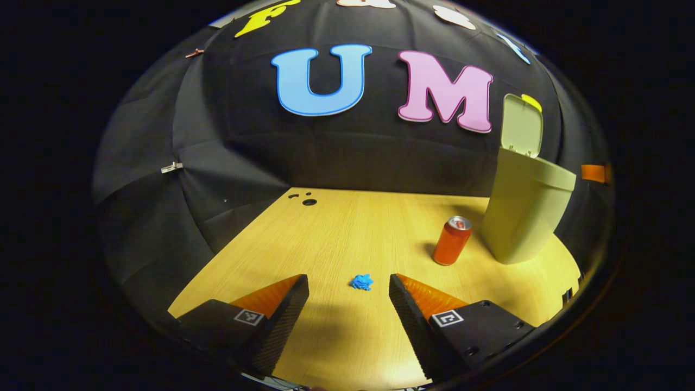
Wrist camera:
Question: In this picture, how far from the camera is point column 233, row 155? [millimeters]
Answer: About 544 mm from the camera.

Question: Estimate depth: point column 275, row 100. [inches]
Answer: It's roughly 17.6 in from the lens.

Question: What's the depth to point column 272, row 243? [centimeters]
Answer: Estimated at 38.8 cm.

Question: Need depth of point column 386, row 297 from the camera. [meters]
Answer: 0.254 m from the camera.

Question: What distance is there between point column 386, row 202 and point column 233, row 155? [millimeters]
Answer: Best guess: 611 mm.

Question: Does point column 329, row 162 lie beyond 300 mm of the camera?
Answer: Yes

